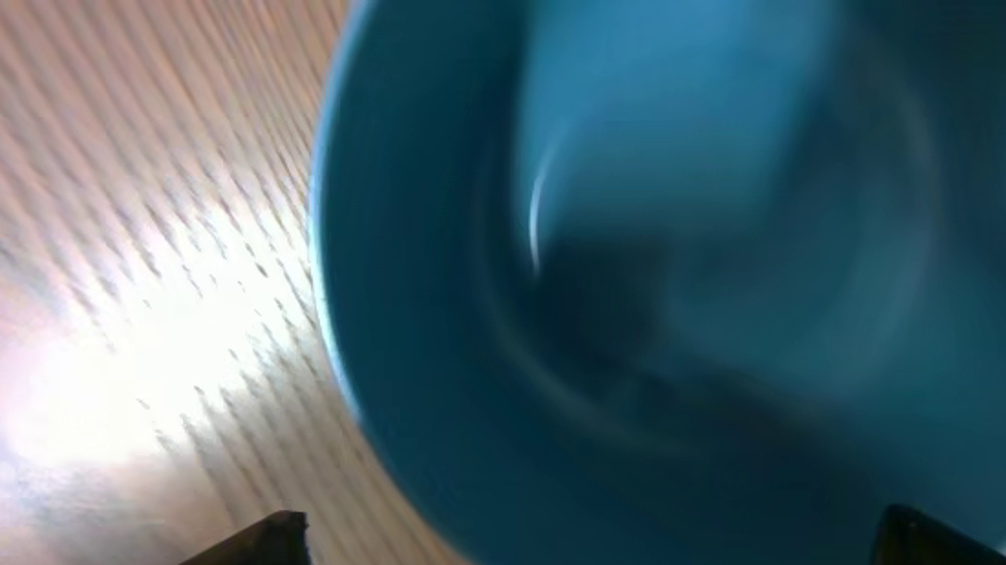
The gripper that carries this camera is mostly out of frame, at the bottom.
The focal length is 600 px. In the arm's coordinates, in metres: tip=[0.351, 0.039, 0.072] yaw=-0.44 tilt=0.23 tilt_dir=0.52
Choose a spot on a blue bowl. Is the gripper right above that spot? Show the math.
Blue bowl: pixel (690, 545)
Where the gripper would land: (539, 372)
Offset right in the image ≈ 0.036 m
Offset up in the image ≈ -0.036 m
Image right, in the arm's axes = (cos(yaw), sin(yaw)) = (cos(-0.44), sin(-0.44)) = (0.905, -0.426)
Image up, in the arm's axes = (-sin(yaw), cos(yaw)) = (0.426, 0.905)
Move = offset right × image right + offset up × image up = 0.036 × (0.905, -0.426) + (-0.036) × (0.426, 0.905) = (0.017, -0.048) m
Goal = tip + move = (0.351, 0.039) + (0.017, -0.048) = (0.368, -0.009) m
Length of the move = √(0.017² + (-0.048)²) = 0.051 m
Lined up (within 0.02 m)? 0.051 ≥ 0.02, so no
